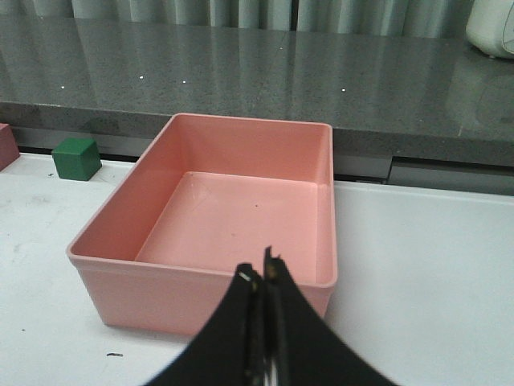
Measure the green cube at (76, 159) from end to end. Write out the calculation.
Real size ≈ 6.6 cm
Opposite edges: (76, 138), (76, 179)
Apparent size = 179 − 138 = 41 px
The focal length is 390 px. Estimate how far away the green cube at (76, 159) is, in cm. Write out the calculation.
Distance from the camera = focal length × real size ÷ apparent size = 390 × 6.6 ÷ 41 = 62.8 cm
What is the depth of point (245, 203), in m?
0.574
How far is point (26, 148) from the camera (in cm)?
70.0
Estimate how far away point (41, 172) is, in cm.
64.8
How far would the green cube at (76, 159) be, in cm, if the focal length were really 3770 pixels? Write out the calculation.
Distance from the camera = focal length × real size ÷ apparent size = 3770 × 6.6 ÷ 41 = 606.9 cm
